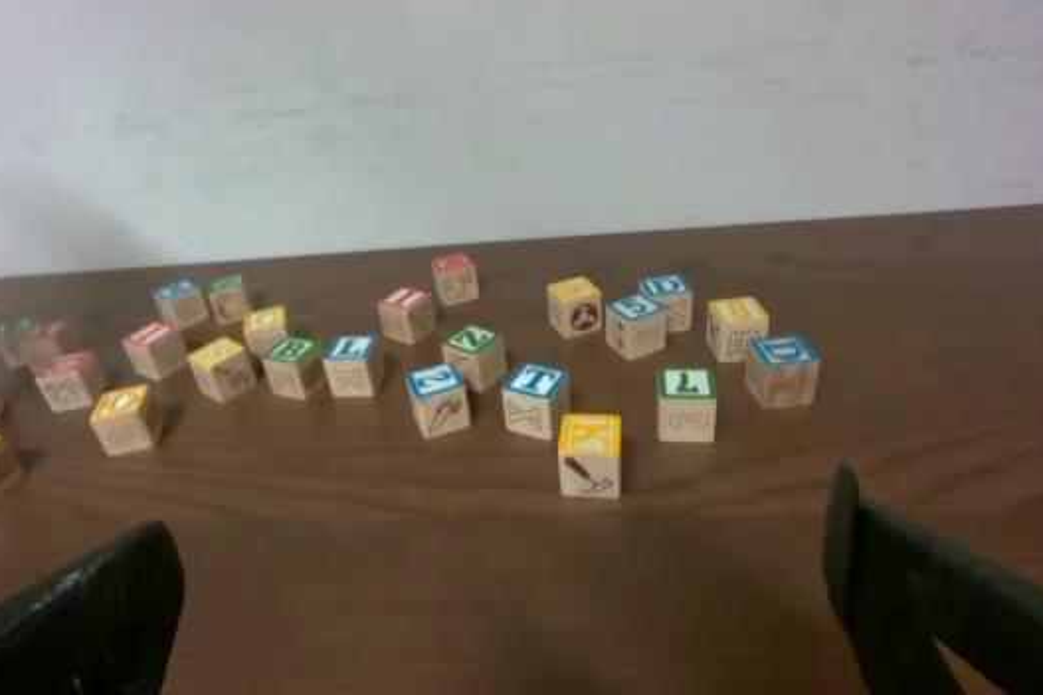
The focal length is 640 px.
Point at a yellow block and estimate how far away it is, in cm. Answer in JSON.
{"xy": [588, 430], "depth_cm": 32.4}
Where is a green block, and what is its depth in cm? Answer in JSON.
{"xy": [685, 381], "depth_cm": 34.9}
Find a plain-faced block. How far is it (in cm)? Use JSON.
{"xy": [782, 361], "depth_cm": 35.4}
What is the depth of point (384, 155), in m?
0.591
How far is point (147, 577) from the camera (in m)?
0.086
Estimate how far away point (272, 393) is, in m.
0.445
